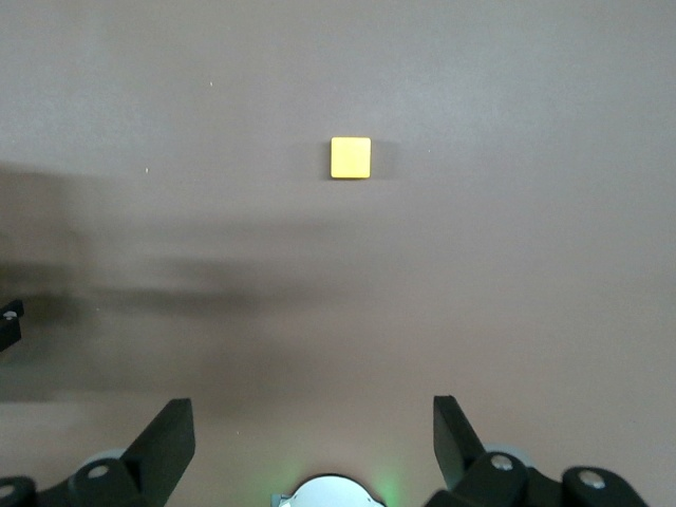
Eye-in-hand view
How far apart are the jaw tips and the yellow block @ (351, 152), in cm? 41.3 cm
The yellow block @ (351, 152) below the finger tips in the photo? no
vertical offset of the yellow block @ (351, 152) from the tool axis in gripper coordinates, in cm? up: 14.9 cm
